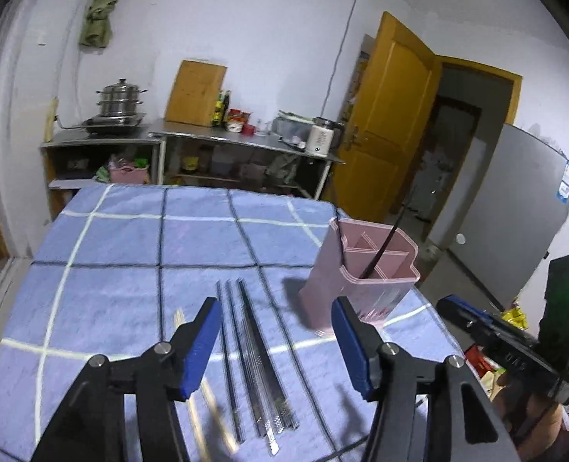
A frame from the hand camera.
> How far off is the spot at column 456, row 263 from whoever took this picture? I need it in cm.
99.1 centimeters
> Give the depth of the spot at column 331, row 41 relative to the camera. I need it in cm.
136.8 centimeters
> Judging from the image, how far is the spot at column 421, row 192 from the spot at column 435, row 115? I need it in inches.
51.8 inches
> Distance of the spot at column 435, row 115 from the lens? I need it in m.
2.710 meters
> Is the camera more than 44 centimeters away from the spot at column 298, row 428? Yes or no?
No
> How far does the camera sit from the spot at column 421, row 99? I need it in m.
1.509 meters
